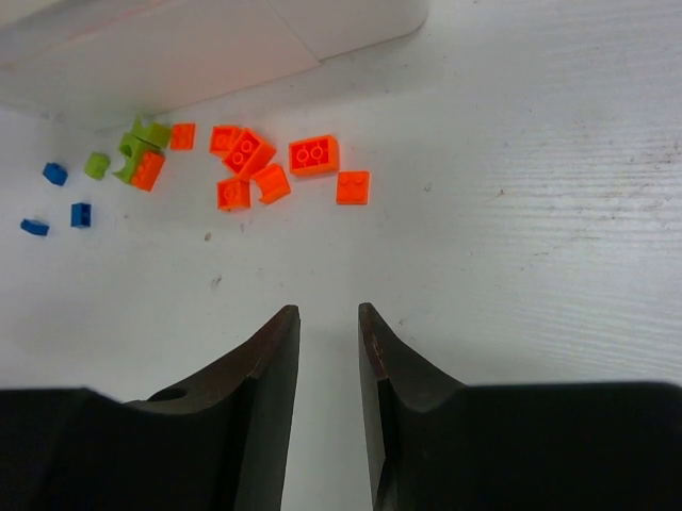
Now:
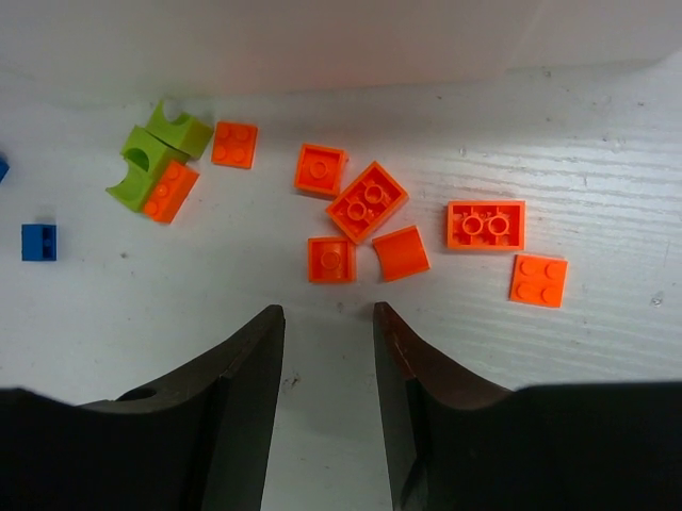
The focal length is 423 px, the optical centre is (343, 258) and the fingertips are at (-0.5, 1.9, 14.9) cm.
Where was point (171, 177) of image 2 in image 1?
[145, 159]
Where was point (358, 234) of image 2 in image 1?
[239, 172]
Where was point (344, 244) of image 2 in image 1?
[237, 182]
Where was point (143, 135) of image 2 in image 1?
[129, 137]
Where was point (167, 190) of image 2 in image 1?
[143, 168]
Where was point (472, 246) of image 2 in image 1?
[304, 169]
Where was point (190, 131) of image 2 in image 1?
[153, 129]
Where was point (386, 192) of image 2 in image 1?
[252, 143]
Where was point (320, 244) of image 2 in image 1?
[223, 185]
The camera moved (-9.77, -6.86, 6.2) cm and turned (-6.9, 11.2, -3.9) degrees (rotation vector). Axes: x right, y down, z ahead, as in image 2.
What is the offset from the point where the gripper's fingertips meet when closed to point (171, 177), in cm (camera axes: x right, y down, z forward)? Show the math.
In image 1: (145, 159)
Lens distortion: small
Corrected for the turn = (145, 159) rotated by (6.9, -11.2, 3.9) degrees = (32, 68)
Shift in x = 32 - 171 = -139 px
Pixels from centre = 32 - 343 = -311 px
Depth = (focal length × move right - pixels from centre × move ahead) / shift = (423 × (-9.77) - (-311) × 6.2) / (-139) = (-4132.71 - (-1928.2)) / (-139) = -2204.51 / (-139) = 15.9 cm
Right of the camera = (x - centre x) × depth / focal length = (171 - 343) × 15.9 / 423 = -6.5 cm
Down from the camera = (y - centre y) × depth / focal length = (177 - 258) × 15.9 / 423 = -3.0 cm
From the fingertips = (right, down, depth) - fingertips = (-6.5, -3.0, 15.9) - (-0.5, 1.9, 14.9) = (-6.0, -4.9, 1.0) cm
Would the fingertips close on that exact spot? no
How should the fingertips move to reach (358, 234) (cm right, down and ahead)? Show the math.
In image 1: (239, 172)
Lens distortion: small
Corrected for the turn = (239, 172) rotated by (6.9, -11.2, 3.9) degrees = (149, 98)
Shift in x = 149 - 358 = -209 px
Pixels from centre = 149 - 343 = -194 px
Depth = (focal length × move right - pixels from centre × move ahead) / shift = (423 × (-9.77) - (-194) × 6.2) / (-209) = (-4132.71 - (-1202.8)) / (-209) = -2929.91 / (-209) = 14.0 cm
Right of the camera = (x - centre x) × depth / focal length = (358 - 343) × 14.0 / 423 = 0.5 cm
Down from the camera = (y - centre y) × depth / focal length = (234 - 258) × 14.0 / 423 = -0.8 cm
From the fingertips = (right, down, depth) - fingertips = (0.5, -0.8, 14.0) - (-0.5, 1.9, 14.9) = (1.0, -2.7, -0.9) cm
Would the fingertips close on that exact spot? no
